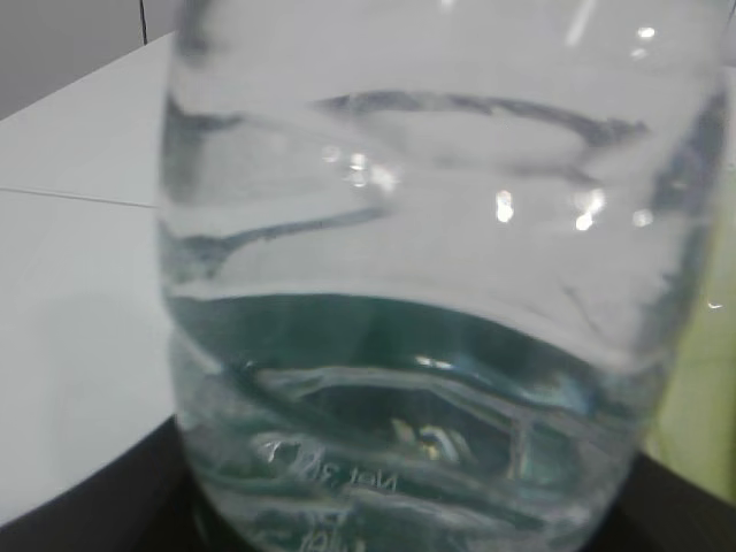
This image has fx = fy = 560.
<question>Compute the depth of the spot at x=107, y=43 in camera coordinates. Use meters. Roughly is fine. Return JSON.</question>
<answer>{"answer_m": 0.82}</answer>
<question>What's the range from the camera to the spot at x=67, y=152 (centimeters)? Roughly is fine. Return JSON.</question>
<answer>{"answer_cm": 33}</answer>
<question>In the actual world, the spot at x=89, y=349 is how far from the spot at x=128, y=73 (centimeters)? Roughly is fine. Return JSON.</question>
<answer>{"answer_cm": 35}</answer>
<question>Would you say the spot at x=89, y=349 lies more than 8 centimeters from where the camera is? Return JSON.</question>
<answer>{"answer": true}</answer>
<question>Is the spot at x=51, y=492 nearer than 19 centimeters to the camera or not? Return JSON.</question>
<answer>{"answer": true}</answer>
